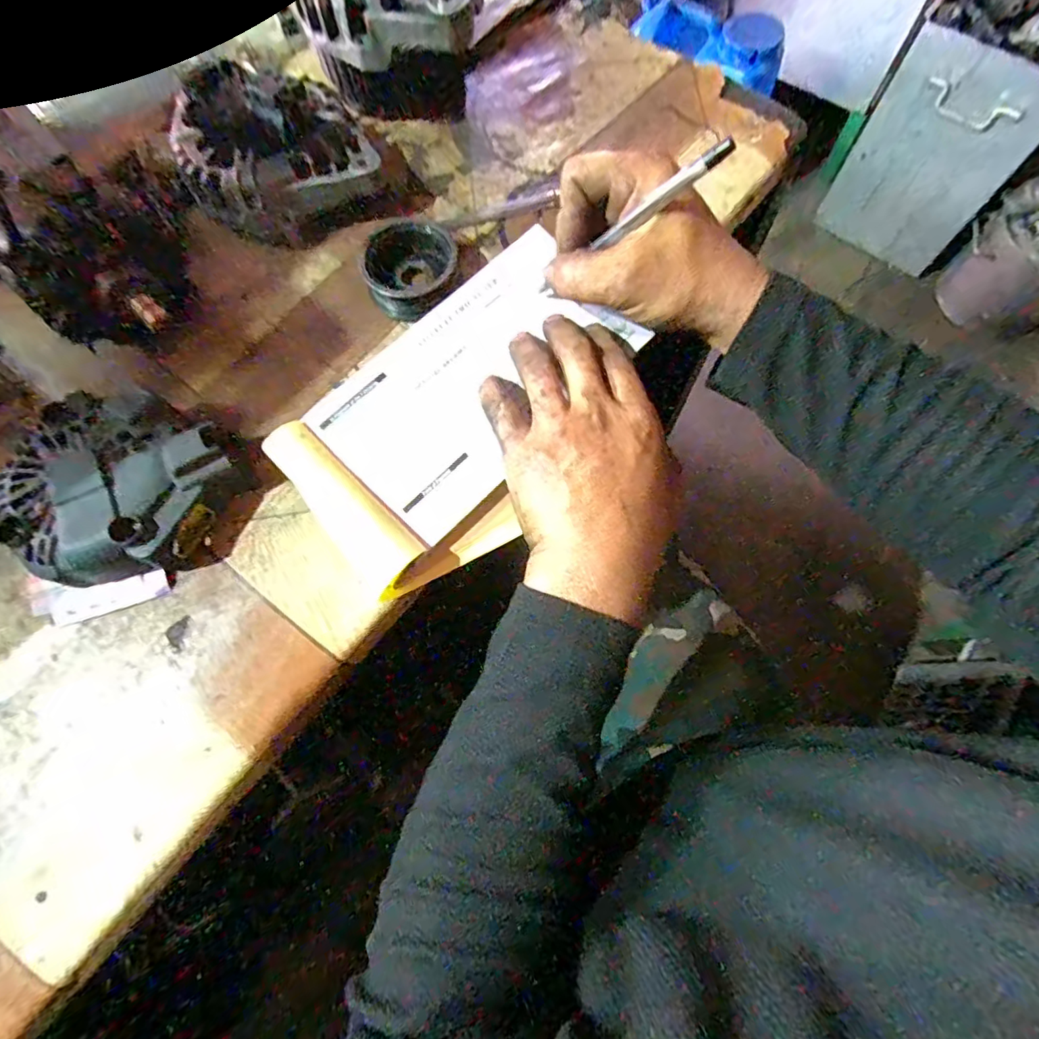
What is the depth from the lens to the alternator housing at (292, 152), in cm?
35.9
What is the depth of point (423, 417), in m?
0.316
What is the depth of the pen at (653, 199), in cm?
29.0
